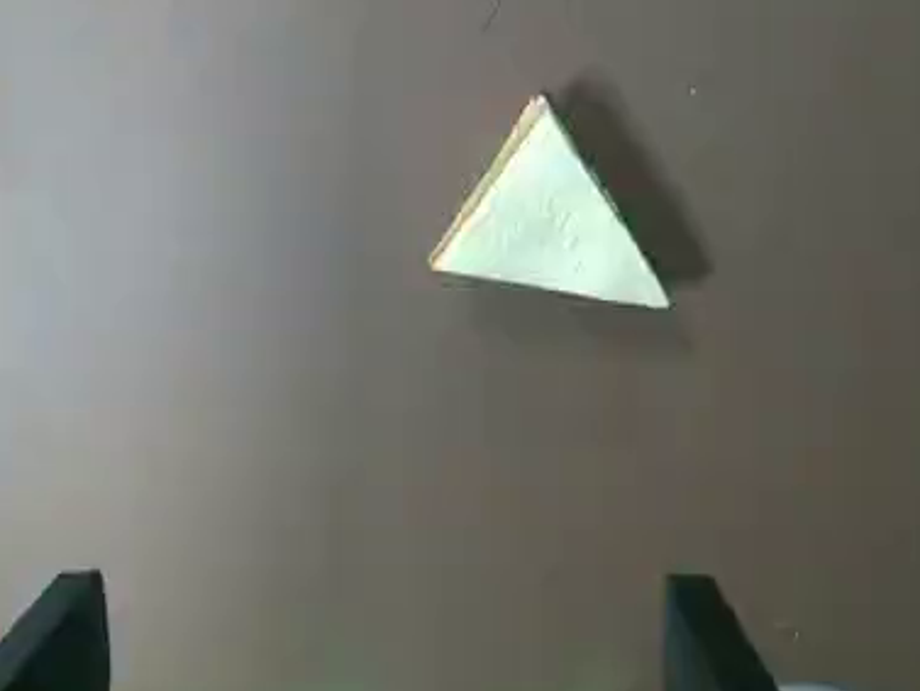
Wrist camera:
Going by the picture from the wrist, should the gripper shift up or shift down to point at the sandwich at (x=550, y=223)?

up

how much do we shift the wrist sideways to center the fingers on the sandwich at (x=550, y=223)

7 centimeters right

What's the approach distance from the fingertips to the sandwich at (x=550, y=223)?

41 centimeters

